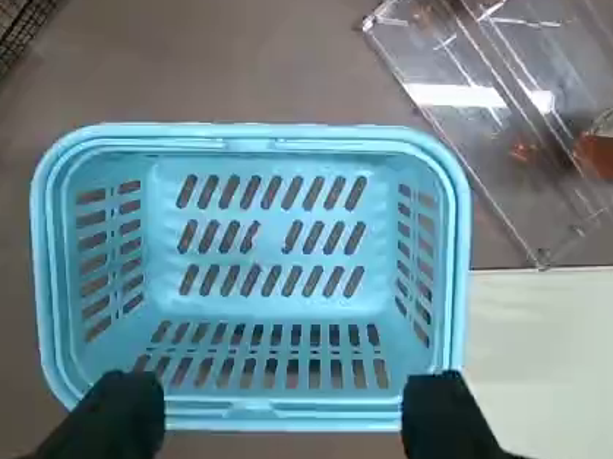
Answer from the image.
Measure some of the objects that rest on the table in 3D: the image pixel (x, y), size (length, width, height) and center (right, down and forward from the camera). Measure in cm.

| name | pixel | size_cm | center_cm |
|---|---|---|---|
| light blue plastic basket | [269, 277] | [31.7, 22.9, 18.1] | [-3.9, 2.4, 50.9] |

